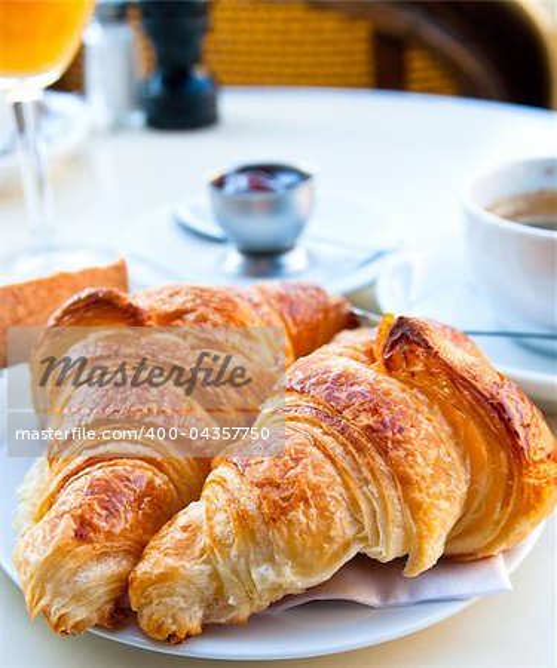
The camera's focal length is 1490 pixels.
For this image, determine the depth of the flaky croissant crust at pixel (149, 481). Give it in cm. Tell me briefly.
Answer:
Roughly 52.5 cm from the viewpoint.
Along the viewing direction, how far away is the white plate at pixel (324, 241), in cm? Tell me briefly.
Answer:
About 76.8 cm.
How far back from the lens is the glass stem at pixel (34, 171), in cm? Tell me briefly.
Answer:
Estimated at 78.2 cm.
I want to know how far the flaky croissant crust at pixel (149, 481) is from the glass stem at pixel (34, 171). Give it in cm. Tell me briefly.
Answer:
Around 30.3 cm, point to point.
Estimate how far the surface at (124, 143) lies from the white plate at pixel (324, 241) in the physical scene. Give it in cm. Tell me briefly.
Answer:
About 21.4 cm, straight-line.
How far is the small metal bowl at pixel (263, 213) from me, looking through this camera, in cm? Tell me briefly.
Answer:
I'd say 74.1 cm.
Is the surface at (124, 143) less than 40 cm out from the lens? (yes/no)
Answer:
No.
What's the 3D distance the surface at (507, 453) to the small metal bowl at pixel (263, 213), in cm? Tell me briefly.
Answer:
roughly 26.1 cm
